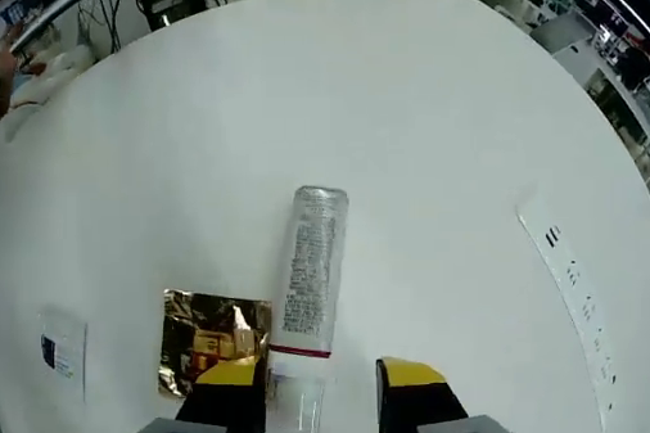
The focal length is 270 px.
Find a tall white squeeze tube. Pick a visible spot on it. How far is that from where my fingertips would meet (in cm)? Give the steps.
Where the fingertips would meet: pixel (344, 350), depth ≈ 12.8 cm
Tall white squeeze tube: pixel (314, 252), depth ≈ 11.5 cm
Ahead = object depth − fingertip depth = 11.5 − 12.8 = -1.3 cm
Right of the fingertips ≈ -1.5 cm
Down from the fingertips ≈ -5.0 cm
Straight-line distance = √(ahead² + right² + down²) = √((-1.3)² + (-1.5)² + (-5.0)²) = 5.4 cm
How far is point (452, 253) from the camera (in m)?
0.160
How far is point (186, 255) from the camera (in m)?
0.148
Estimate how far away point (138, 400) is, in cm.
11.4
